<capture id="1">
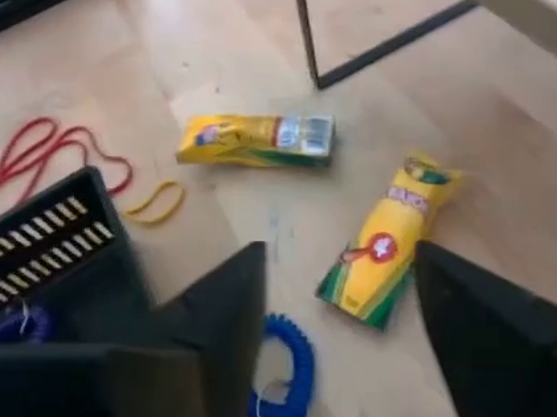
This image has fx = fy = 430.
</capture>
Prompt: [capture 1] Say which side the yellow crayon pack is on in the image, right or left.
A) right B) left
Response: A) right

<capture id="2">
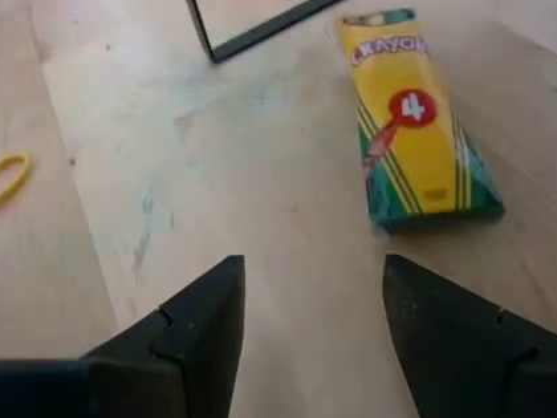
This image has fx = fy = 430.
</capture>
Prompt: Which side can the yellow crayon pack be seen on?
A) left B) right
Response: B) right

